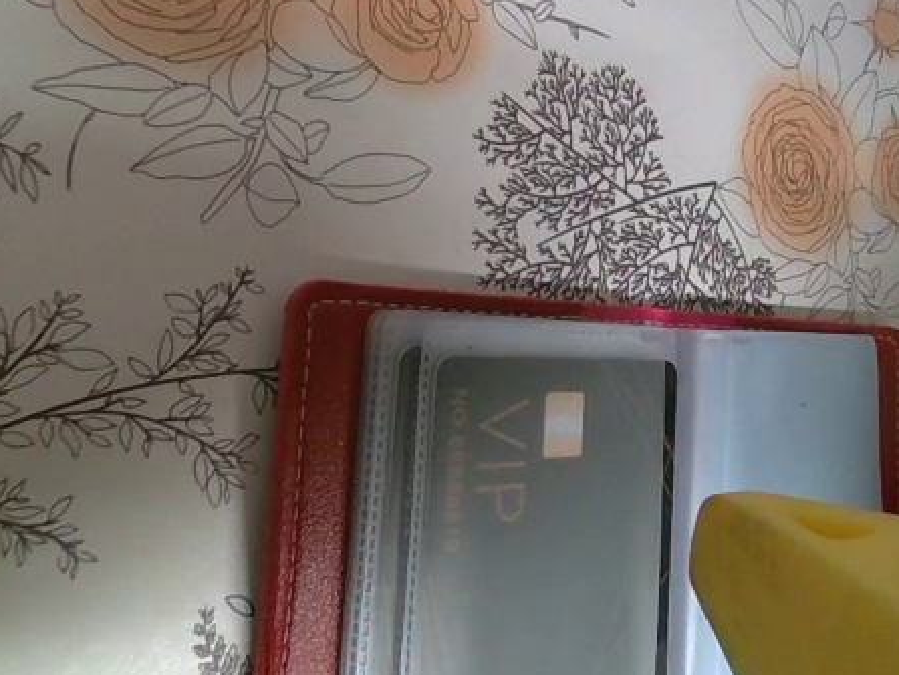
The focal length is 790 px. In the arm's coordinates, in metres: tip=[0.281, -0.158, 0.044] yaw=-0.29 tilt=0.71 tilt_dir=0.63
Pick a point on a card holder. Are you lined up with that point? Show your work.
Card holder: pixel (305, 561)
Spot straight below the gripper: (281, 482)
Error right in the picture ≈ 0.005 m
Error up in the picture ≈ -0.012 m
Picture right, in the arm's axes = (cos(yaw), sin(yaw)) = (cos(-0.29), sin(-0.29)) = (0.958, -0.286)
Picture up, in the arm's axes = (-sin(yaw), cos(yaw)) = (0.286, 0.958)
Move = error right × picture right + error up × picture up = 0.005 × (0.958, -0.286) + (-0.012) × (0.286, 0.958) = (0.001, -0.013) m
Goal = tip + move = (0.281, -0.158) + (0.001, -0.013) = (0.282, -0.171) m
Length of the move = √(0.001² + (-0.013)²) = 0.013 m
Lined up (within 0.02 m)? 0.013 < 0.02, so yes
